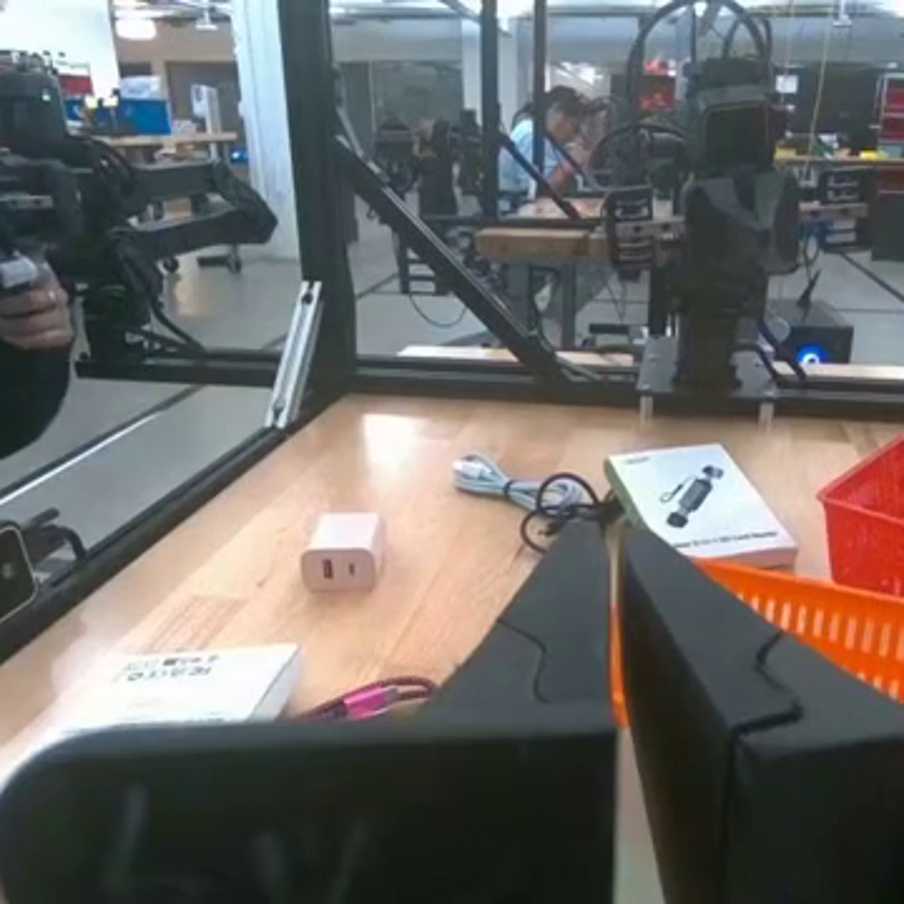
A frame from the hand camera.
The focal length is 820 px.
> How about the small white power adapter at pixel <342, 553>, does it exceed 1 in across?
Yes.
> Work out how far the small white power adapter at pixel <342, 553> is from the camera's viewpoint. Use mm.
About 461 mm from the camera.
